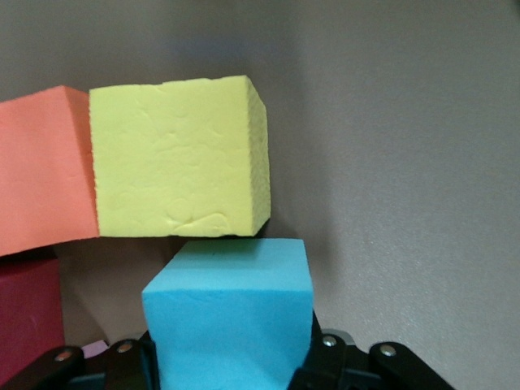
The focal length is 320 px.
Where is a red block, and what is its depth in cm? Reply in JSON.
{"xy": [31, 322], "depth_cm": 16.5}
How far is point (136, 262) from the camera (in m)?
0.186
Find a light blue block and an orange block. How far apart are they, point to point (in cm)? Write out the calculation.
Light blue block: at (228, 306), depth ≈ 10.5 cm
Orange block: at (47, 195), depth ≈ 12.9 cm
Offset in the image plane ≈ 8.6 cm
Depth offset = 12.9 - 10.5 = 2.4 cm
Straight-line distance = √(offset in the image plane² + depth offset²) = √(8.6² + 2.4²) = 8.9 cm
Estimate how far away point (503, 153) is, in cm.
15.8
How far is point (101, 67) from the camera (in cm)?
18.2
